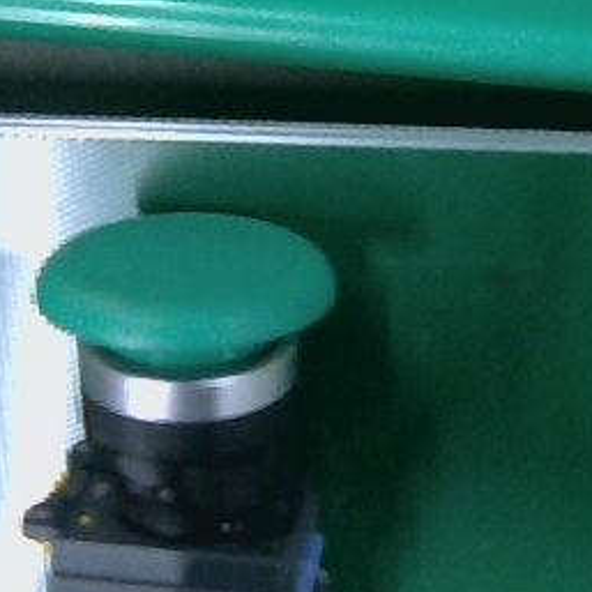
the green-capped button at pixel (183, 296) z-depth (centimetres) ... 13.6
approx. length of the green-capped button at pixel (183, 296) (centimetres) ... 3.8
